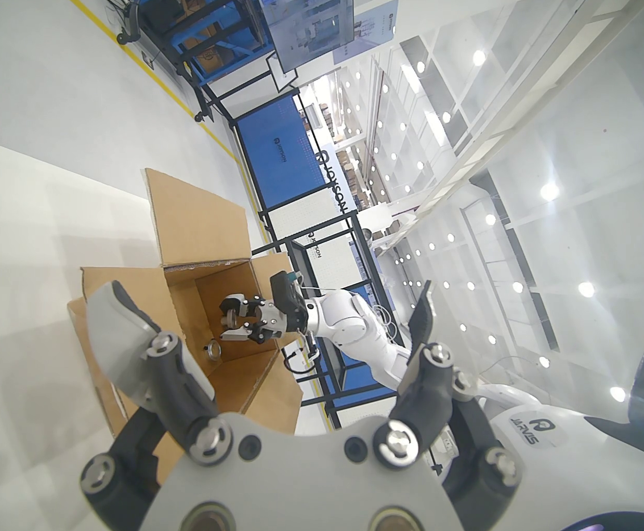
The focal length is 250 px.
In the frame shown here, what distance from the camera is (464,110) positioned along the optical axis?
170.48 inches

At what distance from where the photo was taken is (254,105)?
3353 millimetres

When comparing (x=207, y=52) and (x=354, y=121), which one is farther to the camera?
(x=354, y=121)

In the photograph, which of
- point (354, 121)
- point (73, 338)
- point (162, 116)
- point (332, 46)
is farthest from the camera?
point (354, 121)

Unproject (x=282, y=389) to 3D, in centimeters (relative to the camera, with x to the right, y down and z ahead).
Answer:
(-8.2, 25.8, 50.4)

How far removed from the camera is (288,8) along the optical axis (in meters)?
1.968

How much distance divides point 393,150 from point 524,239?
122.19 inches

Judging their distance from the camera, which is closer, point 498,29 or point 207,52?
point 207,52

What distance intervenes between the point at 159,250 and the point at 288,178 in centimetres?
330.9

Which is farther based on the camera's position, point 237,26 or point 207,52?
point 207,52

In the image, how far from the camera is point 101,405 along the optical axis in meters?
0.284

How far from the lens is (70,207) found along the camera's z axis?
0.339 metres

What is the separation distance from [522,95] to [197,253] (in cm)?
499.1

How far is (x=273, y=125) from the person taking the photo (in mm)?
3397

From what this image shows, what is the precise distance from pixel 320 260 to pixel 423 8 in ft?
10.970

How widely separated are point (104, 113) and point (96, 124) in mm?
127

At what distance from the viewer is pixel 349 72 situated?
15.895ft

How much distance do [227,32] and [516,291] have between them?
5.817 meters

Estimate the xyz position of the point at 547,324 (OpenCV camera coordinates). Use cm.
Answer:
(407.3, 105.8, 450.9)

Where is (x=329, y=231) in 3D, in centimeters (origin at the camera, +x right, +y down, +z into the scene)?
(9.4, -44.2, 333.1)

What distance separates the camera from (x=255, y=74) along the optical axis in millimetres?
2934

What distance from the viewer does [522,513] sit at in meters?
0.267

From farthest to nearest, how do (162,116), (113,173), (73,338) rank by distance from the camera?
(162,116), (113,173), (73,338)
